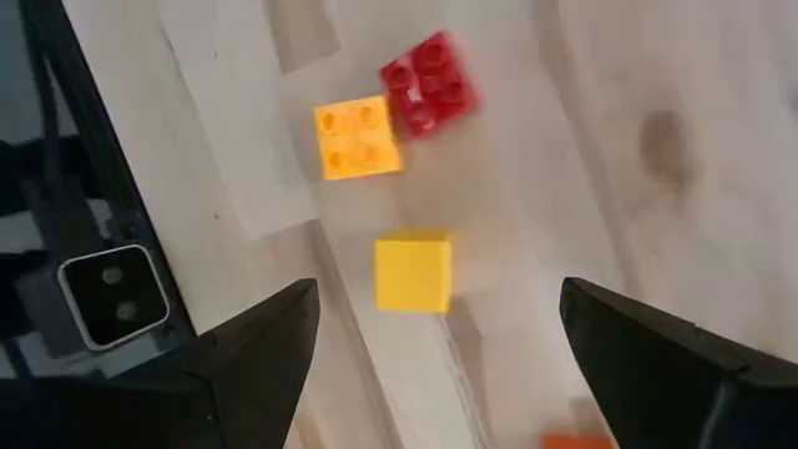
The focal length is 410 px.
Based on this photo, what's the distance between the yellow cube at [412, 275] and the red brick at [430, 82] (centimeters)? -> Around 7.8 cm.
how wide would u say the red brick at [430, 82] is
(Unit: centimeters) -> Around 3.1 cm.
What would you say the width of the orange brick at [358, 139] is (centimeters)? -> Around 3.4 cm.
From where this photo was taken, how far away is the red brick at [430, 82] (centimeters)? -> Around 16.1 cm.
